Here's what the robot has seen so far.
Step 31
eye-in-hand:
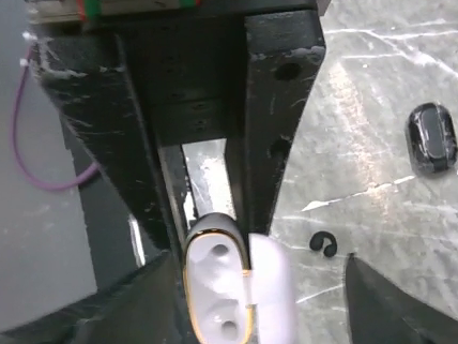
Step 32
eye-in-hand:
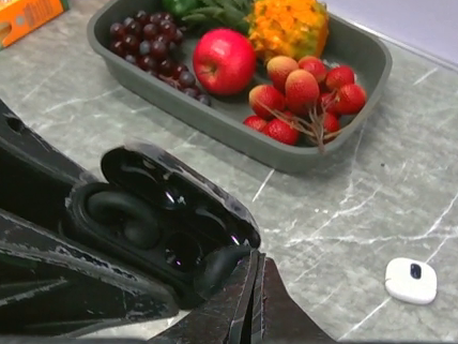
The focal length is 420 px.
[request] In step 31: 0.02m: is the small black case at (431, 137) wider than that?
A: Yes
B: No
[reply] A
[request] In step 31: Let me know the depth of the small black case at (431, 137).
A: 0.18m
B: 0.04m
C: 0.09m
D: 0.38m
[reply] D
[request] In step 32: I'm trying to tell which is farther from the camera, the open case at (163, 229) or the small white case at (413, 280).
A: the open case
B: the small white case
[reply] B
